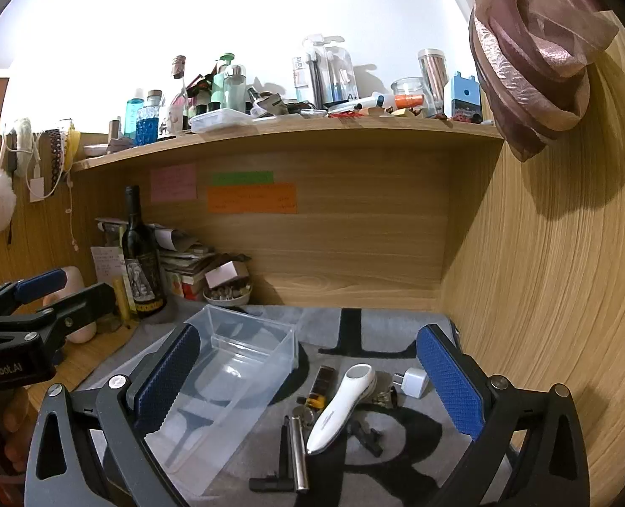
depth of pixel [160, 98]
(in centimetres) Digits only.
34.7
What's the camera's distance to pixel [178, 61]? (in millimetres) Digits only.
310
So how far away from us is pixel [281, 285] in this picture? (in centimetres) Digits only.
58.3
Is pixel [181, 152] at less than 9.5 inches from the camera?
No
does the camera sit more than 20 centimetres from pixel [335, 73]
Yes
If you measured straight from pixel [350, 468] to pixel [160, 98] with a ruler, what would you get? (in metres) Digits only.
0.613
